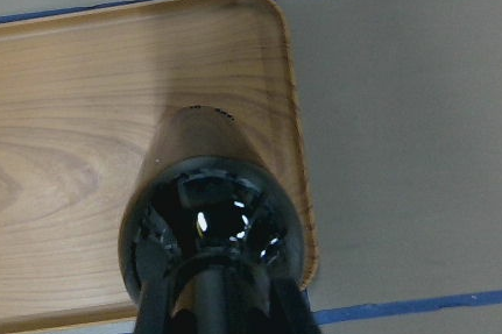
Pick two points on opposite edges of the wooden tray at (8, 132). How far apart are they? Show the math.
Real size: about 22.4 cm
Opposite edges: (64, 17), (110, 320)
Size in pixels = sqrt((110 - 64)^2 + (320 - 17)^2) = 306 px
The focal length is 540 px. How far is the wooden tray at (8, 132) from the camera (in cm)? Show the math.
Depth = focal length * real size / size in pixels = 540 * 22.4 / 306 = 39.5 cm
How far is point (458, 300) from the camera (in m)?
0.395
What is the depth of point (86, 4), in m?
0.387
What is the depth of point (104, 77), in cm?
38.8
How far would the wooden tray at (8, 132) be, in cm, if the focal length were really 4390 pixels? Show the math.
Depth = focal length * real size / size in pixels = 4390 * 22.4 / 306 = 321.4 cm
